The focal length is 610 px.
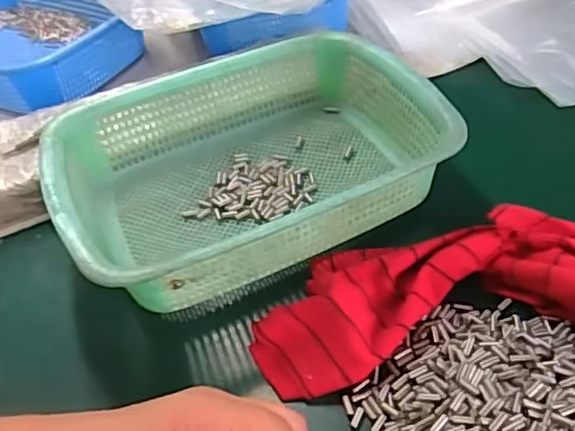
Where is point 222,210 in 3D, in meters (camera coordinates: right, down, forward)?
(-0.054, -0.005, 0.531)

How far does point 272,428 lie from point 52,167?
26.4cm

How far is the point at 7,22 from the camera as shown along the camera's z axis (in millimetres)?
806

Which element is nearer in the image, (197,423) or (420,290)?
(197,423)

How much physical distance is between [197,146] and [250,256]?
18.6 cm

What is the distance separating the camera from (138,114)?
0.549 meters

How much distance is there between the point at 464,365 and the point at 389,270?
0.271ft

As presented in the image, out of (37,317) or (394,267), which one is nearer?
(394,267)

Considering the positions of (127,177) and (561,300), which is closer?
(561,300)

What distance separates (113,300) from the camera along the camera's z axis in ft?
1.586

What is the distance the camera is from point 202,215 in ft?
1.744

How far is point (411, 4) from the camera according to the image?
720 millimetres

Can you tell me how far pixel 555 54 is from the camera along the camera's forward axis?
0.637 metres

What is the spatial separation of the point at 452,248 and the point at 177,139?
27.7cm

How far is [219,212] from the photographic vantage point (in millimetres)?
532

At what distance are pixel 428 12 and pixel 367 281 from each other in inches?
16.90

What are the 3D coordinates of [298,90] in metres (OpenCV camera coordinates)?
(0.011, -0.123, 0.596)

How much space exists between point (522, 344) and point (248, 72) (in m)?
0.342

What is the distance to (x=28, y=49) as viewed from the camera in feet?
2.544

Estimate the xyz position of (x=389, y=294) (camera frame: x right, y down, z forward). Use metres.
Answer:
(0.072, 0.055, 0.427)

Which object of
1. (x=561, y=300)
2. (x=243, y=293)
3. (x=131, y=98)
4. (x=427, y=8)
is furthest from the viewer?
(x=427, y=8)

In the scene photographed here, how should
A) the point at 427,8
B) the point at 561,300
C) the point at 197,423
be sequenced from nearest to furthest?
the point at 197,423 → the point at 561,300 → the point at 427,8

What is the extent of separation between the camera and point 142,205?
0.536 metres
